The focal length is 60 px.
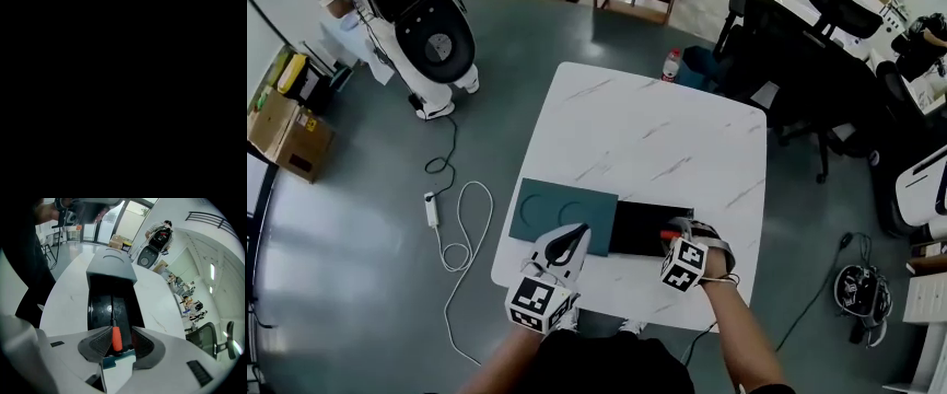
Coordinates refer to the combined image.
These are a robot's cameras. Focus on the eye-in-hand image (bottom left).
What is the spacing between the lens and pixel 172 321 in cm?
25.4

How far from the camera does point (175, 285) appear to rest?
3349 millimetres

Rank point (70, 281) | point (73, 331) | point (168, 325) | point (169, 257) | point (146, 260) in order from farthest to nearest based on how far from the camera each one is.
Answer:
point (169, 257)
point (146, 260)
point (168, 325)
point (70, 281)
point (73, 331)

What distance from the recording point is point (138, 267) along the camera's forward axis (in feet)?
1.290

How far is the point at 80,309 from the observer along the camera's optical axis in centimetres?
15.0

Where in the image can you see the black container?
[98, 309]

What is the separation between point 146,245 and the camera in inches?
30.42

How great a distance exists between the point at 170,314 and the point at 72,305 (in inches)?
18.07

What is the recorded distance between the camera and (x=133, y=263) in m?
1.169

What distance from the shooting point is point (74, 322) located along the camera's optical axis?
5.03 inches

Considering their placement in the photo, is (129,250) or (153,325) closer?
(153,325)

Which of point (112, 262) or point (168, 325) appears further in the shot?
point (168, 325)

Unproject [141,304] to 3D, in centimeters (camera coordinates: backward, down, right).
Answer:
(-23.6, 3.1, 8.2)

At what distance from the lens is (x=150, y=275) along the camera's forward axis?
39.7 cm

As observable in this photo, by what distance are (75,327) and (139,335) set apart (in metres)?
0.166

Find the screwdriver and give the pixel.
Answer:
(116, 337)

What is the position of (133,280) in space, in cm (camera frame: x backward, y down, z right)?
(-18.0, -5.5, 3.6)

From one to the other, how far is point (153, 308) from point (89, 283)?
0.909 ft

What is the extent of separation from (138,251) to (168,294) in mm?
1148
